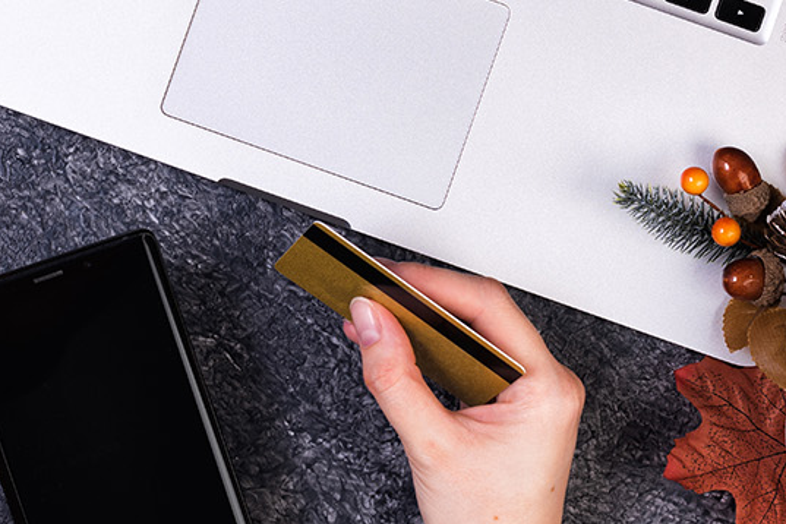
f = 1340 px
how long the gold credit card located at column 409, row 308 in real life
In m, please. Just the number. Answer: 0.081
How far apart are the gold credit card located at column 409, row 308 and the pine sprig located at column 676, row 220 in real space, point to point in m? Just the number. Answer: 0.102
